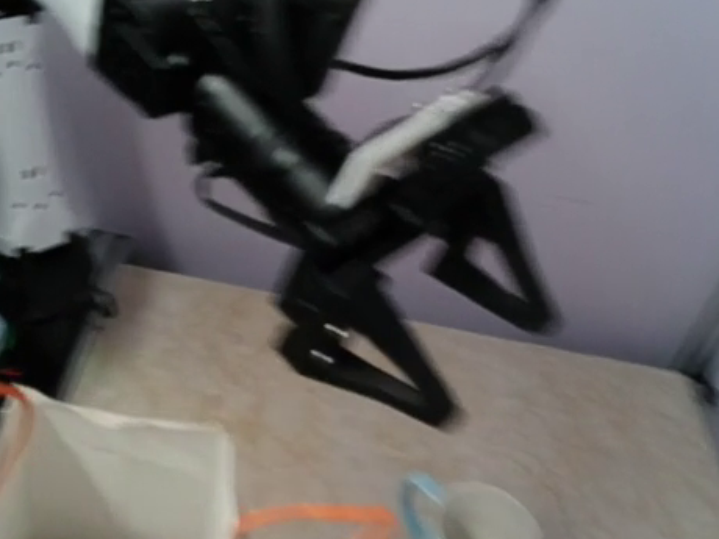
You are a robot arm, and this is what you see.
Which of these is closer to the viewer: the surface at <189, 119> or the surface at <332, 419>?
The surface at <189, 119>.

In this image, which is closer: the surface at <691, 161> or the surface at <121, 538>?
The surface at <121, 538>.

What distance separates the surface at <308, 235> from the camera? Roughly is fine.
352 mm.

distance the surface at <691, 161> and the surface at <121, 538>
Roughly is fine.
711 mm.

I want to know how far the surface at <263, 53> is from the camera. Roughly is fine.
352 mm.

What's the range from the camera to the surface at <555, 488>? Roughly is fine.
777 mm.

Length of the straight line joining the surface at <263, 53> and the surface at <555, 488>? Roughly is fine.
582 mm.

